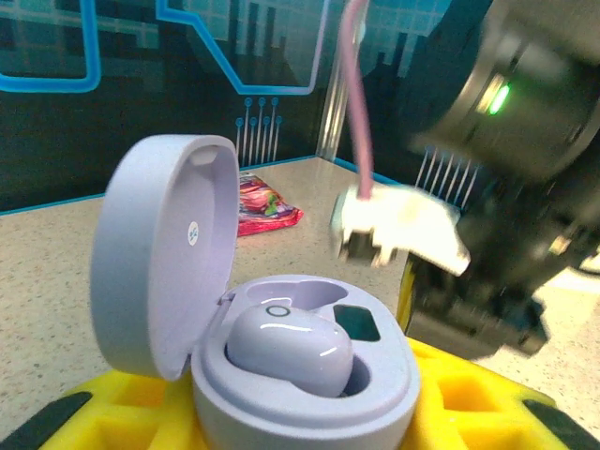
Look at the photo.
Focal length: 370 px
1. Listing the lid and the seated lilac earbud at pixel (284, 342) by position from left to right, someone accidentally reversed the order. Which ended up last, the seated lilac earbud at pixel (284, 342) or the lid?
the lid
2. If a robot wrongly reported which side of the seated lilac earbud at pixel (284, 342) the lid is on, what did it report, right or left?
right
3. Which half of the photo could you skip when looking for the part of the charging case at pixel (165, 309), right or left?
right
